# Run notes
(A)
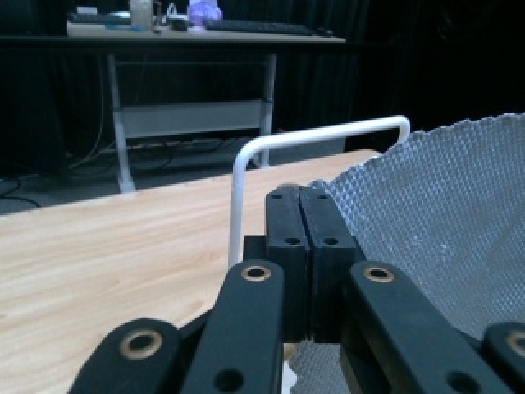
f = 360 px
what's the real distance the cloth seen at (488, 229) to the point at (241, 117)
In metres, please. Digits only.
1.76
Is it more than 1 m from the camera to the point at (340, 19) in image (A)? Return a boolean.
True
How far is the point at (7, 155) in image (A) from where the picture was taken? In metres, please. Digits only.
1.57
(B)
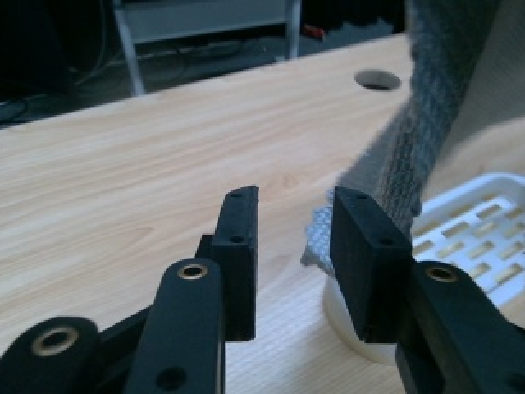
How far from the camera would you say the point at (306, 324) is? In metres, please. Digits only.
0.19
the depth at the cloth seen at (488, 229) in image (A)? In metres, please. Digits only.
0.16
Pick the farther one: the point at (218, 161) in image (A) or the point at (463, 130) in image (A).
point at (218, 161) in image (A)
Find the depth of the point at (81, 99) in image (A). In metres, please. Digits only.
1.78
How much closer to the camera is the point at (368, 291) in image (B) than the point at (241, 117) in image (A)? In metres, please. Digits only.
1.78
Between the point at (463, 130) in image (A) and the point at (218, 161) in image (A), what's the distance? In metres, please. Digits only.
1.94
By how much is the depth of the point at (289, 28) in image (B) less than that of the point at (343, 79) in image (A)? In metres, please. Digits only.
0.93
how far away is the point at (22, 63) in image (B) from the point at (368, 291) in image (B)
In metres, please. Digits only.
1.62
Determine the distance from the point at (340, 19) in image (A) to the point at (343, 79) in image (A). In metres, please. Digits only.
0.41
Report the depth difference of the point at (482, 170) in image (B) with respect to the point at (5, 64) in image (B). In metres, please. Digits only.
-1.08
